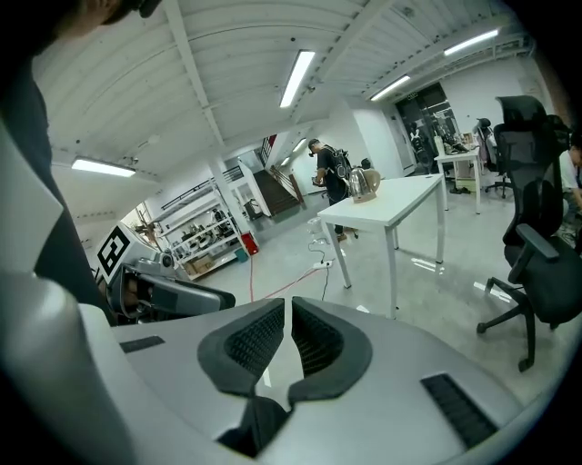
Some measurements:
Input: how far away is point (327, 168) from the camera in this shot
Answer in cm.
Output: I'd estimate 180.7 centimetres.
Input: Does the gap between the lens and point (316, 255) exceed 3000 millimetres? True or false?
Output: false
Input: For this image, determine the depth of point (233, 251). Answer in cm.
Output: I'd say 326.7 centimetres.
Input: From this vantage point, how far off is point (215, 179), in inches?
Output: 121.7 inches from the camera.
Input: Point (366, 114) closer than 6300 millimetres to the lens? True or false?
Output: true
